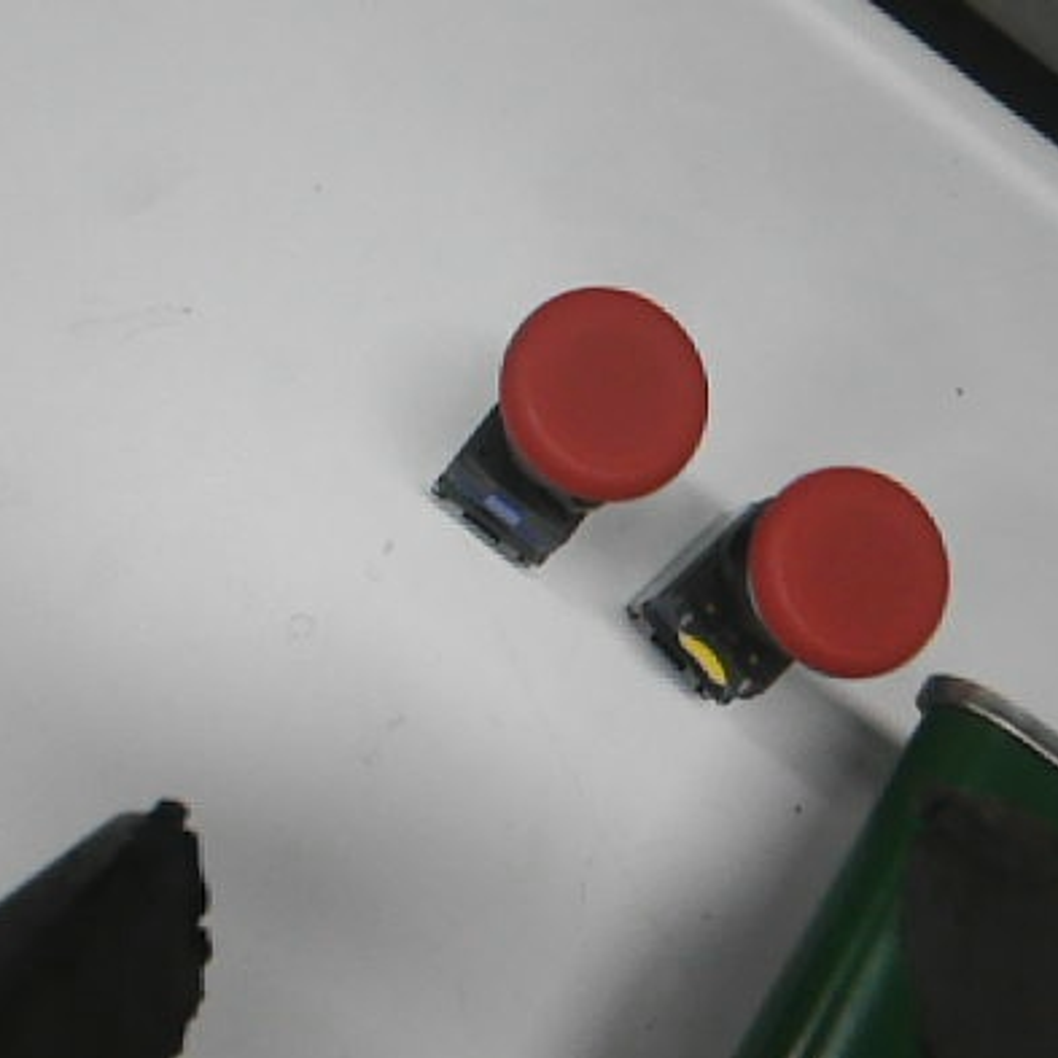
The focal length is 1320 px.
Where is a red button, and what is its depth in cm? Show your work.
Location: (607, 397)
Edges: (604, 289), (604, 499)
Apparent size = 499 - 289 = 210 px
Real size: about 3.9 cm
Depth = focal length * real size / apparent size = 1320 * 3.9 / 210 = 24.5 cm
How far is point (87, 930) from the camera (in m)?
0.099
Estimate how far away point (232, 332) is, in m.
0.295
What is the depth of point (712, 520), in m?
0.316
